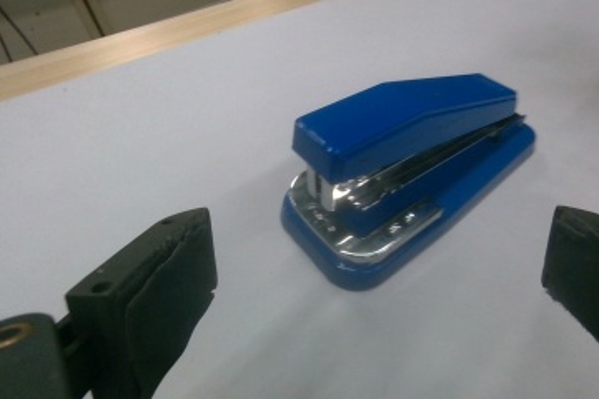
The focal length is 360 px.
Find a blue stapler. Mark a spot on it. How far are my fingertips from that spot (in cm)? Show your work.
Where the fingertips would meet: pixel (372, 223), depth ≈ 11.4 cm
Blue stapler: pixel (408, 147), depth ≈ 12.8 cm
Ahead = object depth - fingertip depth = 12.8 - 11.4 = 1.4 cm
Right of the fingertips ≈ 1.4 cm
Down from the fingertips ≈ -2.6 cm
Distance = sqrt(ahead^2 + right^2 + down^2) = sqrt(1.4^2 + 1.4^2 + (-2.6)^2) = 3.3 cm
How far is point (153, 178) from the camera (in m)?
0.177
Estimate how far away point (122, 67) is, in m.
0.242
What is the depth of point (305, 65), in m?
0.246
